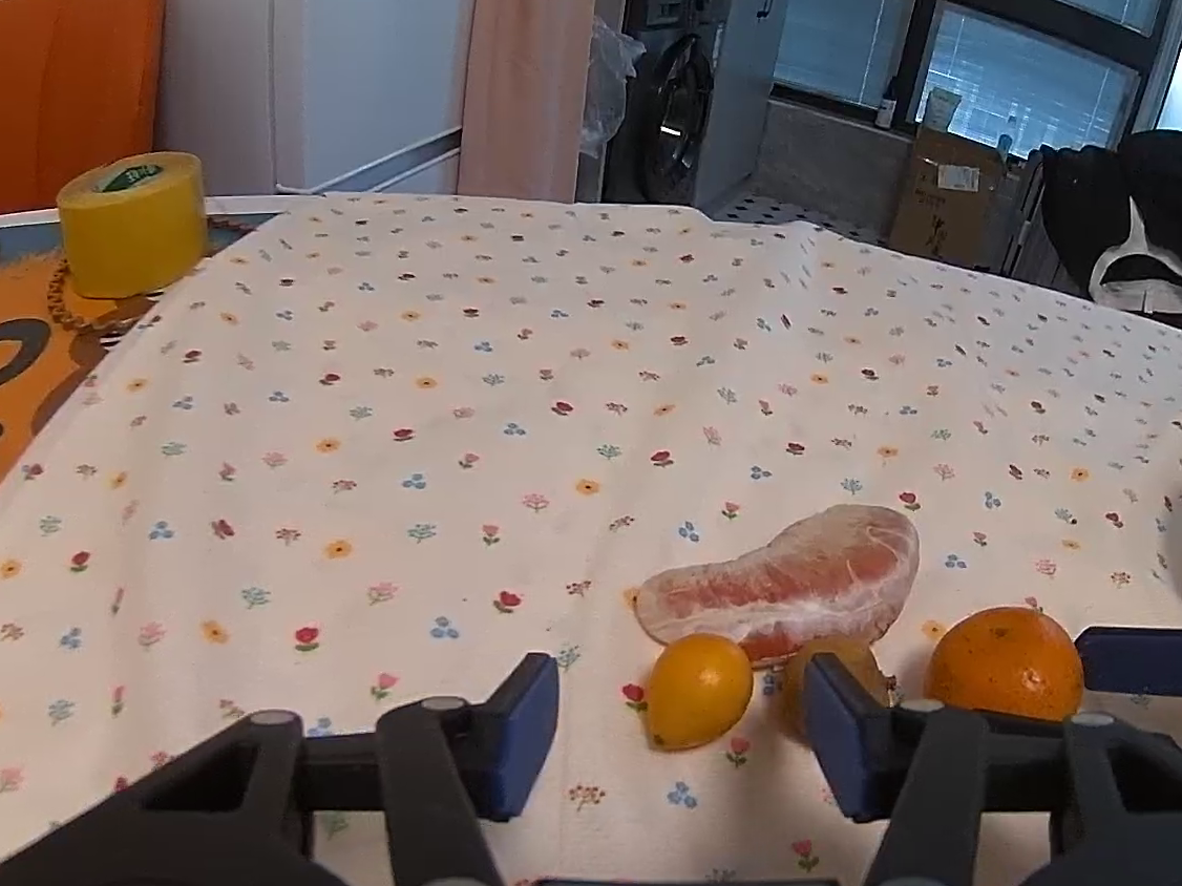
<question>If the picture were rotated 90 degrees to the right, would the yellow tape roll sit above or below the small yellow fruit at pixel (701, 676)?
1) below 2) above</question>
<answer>2</answer>
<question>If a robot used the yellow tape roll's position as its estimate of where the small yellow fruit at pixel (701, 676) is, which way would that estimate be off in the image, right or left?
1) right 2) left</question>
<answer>2</answer>
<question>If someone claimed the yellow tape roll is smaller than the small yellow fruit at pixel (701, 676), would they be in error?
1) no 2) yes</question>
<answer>2</answer>
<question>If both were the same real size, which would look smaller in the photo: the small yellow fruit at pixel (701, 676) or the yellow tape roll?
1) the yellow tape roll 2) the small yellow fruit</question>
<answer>1</answer>
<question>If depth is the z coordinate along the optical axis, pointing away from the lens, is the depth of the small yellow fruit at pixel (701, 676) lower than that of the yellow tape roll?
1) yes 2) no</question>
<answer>1</answer>
